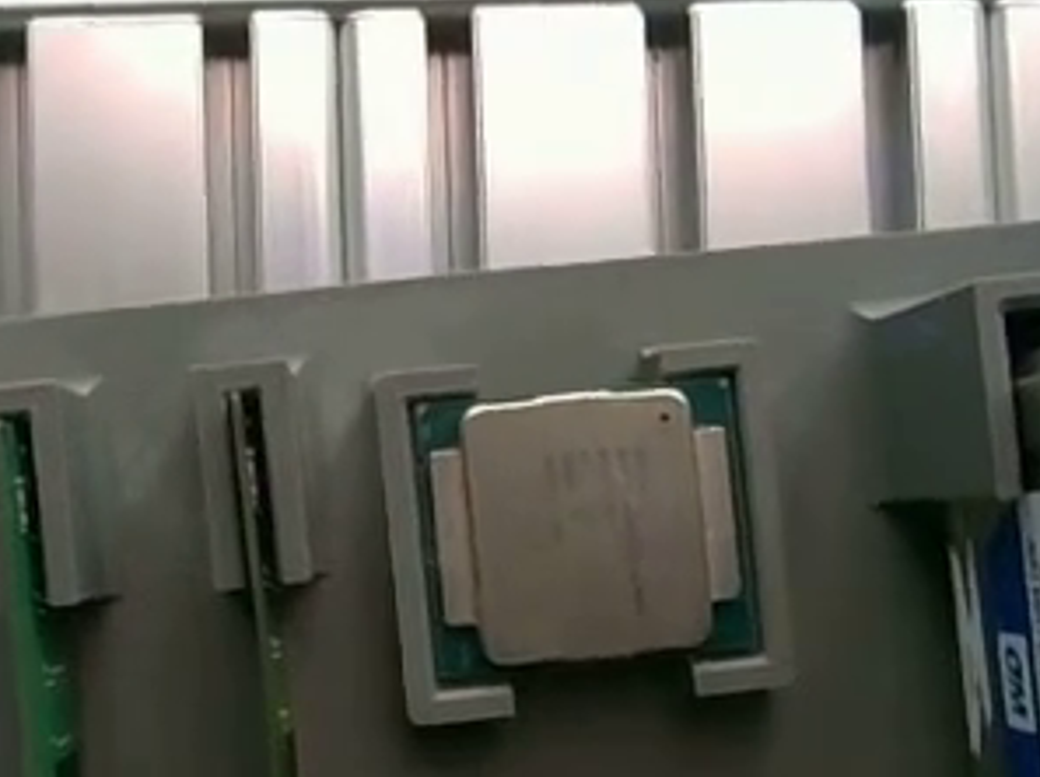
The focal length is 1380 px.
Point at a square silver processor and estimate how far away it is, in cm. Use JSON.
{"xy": [579, 484], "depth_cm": 22.5}
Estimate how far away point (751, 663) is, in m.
0.228
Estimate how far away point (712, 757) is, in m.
0.239
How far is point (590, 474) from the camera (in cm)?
22.5
